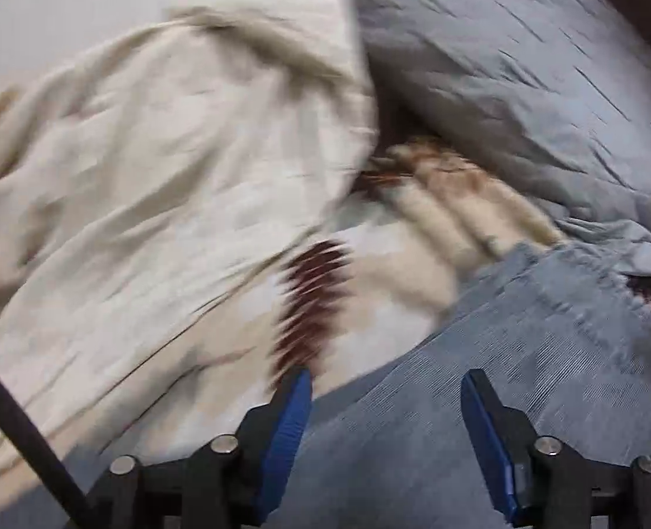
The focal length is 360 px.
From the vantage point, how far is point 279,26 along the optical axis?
322 millimetres

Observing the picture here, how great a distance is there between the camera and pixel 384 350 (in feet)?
0.844

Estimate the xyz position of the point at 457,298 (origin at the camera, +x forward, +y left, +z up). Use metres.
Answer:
(0.271, -0.104, -0.027)

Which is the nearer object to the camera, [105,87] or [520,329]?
[520,329]

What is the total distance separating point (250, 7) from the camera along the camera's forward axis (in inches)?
12.75

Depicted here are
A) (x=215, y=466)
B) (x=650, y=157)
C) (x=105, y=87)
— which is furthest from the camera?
(x=105, y=87)

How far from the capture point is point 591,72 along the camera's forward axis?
27.7 centimetres

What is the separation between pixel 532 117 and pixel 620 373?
247 millimetres

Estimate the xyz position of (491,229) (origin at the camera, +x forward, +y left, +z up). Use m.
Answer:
(0.311, -0.154, 0.034)

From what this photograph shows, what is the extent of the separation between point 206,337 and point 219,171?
16.3 centimetres

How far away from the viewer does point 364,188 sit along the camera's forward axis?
15.19 inches

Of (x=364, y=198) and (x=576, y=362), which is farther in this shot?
(x=364, y=198)

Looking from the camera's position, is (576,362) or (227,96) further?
(227,96)

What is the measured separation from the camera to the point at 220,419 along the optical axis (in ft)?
0.760

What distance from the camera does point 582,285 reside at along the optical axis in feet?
0.789

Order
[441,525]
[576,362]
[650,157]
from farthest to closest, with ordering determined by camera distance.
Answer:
1. [650,157]
2. [576,362]
3. [441,525]

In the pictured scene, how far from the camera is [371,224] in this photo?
0.369m

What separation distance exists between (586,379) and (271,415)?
21.8 centimetres

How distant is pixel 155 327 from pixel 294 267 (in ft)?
0.453

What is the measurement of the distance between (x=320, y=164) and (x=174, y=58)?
8.51 inches

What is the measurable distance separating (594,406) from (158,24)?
0.566 m

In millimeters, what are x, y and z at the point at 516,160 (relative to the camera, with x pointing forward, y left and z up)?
(317, -189, 108)

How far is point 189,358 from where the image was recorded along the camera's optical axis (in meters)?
0.271
